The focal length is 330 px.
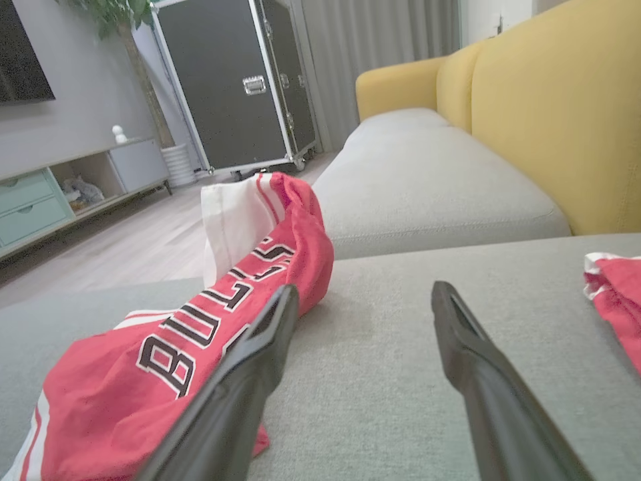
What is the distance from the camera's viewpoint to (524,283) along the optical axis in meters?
0.284

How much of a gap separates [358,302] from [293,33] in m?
3.362

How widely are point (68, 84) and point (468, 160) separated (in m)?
3.052

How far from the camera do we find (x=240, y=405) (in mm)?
68

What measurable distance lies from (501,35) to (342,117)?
258.2 cm

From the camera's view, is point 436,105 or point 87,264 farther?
point 436,105

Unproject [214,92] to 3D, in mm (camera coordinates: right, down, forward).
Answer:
(-768, -1077, 2587)

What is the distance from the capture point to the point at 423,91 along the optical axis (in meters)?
2.474

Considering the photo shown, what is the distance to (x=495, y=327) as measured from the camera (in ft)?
0.777

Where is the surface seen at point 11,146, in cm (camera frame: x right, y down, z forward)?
(-192.2, -58.1, 224.2)

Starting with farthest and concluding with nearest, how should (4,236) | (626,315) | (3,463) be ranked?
(4,236), (3,463), (626,315)

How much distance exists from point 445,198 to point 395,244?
0.447 feet

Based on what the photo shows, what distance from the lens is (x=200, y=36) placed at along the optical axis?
243.9 cm

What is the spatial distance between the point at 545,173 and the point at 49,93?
301.4 centimetres

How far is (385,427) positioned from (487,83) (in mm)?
1251

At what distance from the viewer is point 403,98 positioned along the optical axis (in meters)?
2.543

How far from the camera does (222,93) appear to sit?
2579 mm

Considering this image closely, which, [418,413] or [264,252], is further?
[264,252]

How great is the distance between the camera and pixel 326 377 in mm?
229

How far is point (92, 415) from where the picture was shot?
0.211m

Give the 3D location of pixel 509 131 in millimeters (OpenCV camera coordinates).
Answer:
(527, -308, 884)

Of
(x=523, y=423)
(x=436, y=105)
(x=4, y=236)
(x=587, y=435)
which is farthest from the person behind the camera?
(x=436, y=105)

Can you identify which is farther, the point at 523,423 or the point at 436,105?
the point at 436,105
